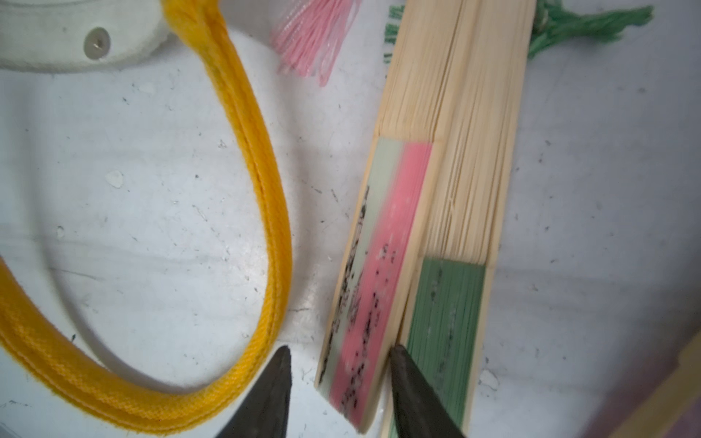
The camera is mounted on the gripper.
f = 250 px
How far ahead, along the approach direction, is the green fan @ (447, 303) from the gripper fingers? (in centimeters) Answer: 0.6 centimeters
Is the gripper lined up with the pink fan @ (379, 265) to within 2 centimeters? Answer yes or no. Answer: no
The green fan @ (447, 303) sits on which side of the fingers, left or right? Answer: right
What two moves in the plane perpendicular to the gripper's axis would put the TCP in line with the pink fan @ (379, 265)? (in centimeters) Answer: 1.3 centimeters right and 3.2 centimeters up
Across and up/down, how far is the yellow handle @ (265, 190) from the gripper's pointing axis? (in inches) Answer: 1.2 inches left and 2.1 inches up
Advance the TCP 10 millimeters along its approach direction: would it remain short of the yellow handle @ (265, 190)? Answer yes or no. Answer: yes
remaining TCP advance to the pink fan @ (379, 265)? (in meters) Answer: 0.012 meters
